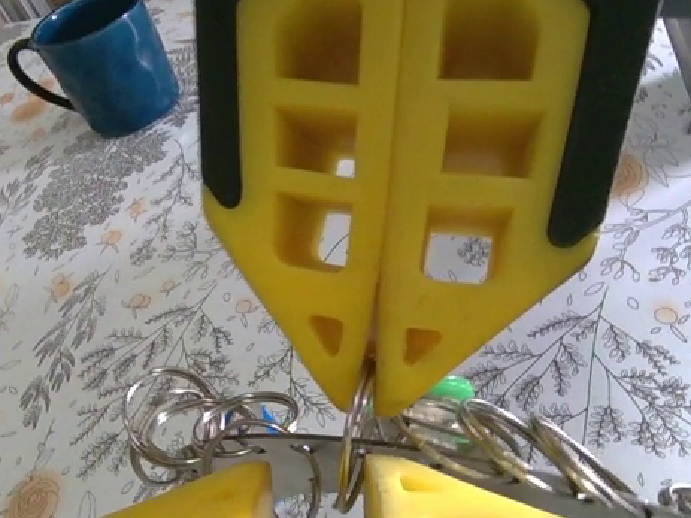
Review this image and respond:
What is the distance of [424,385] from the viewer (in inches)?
3.23

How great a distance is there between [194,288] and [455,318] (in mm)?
273

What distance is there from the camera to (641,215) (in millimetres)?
301

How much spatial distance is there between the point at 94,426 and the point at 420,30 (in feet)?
0.899

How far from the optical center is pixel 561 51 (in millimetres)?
66

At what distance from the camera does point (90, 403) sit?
0.951 ft

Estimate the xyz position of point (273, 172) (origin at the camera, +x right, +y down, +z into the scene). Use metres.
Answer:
(-0.009, -0.011, 0.076)

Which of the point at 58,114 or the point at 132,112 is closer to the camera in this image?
the point at 132,112

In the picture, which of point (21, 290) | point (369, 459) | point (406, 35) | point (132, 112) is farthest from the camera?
point (132, 112)

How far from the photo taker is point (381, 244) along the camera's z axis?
0.249 ft

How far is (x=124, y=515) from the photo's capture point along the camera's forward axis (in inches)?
2.79

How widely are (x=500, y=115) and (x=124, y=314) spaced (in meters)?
0.300

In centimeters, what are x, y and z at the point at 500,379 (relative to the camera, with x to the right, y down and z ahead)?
(6.7, 5.3, 25.6)

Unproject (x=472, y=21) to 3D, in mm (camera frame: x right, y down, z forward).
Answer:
(15, -28, 70)

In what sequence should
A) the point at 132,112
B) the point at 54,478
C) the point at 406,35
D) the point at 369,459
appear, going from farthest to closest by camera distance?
the point at 132,112 → the point at 54,478 → the point at 369,459 → the point at 406,35

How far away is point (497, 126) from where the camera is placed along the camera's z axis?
0.072 meters

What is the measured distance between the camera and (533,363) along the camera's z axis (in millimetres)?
258

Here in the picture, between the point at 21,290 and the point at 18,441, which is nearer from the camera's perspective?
the point at 18,441

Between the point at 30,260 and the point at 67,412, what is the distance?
5.48 inches

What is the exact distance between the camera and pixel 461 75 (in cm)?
7.8

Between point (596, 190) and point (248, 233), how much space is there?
0.144ft

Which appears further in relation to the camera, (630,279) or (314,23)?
(630,279)
